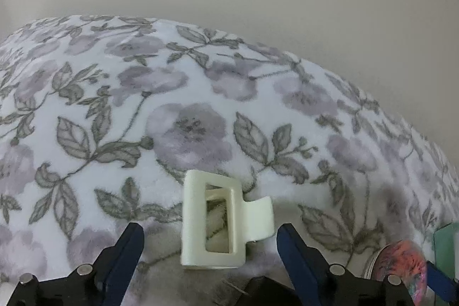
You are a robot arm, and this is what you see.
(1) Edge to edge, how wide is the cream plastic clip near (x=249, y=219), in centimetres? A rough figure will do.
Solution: Somewhere near 5 cm.
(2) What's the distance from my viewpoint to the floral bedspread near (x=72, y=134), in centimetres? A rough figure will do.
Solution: Maybe 15 cm.
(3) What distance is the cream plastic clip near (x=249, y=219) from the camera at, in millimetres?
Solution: Approximately 116 mm.
